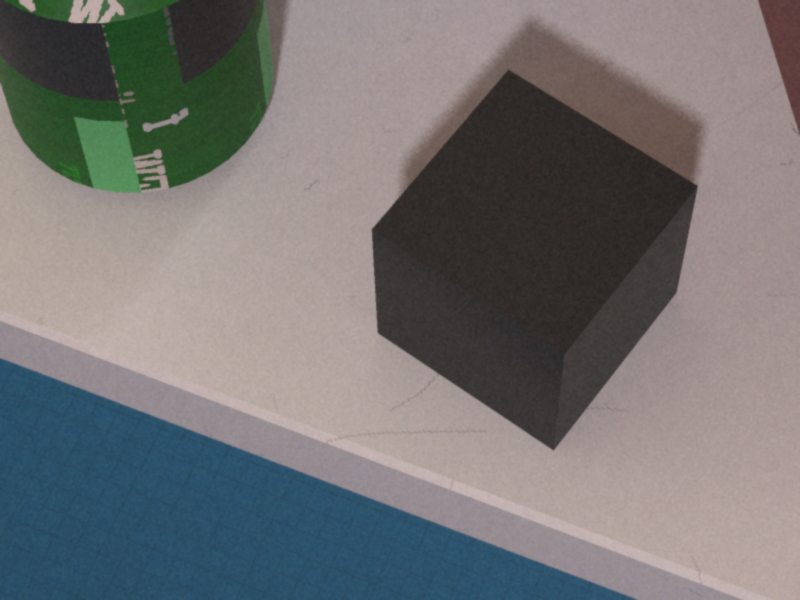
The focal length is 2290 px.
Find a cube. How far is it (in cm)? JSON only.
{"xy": [530, 257], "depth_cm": 52.9}
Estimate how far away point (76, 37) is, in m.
0.531
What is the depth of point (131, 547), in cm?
156.8
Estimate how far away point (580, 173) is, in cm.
53.9
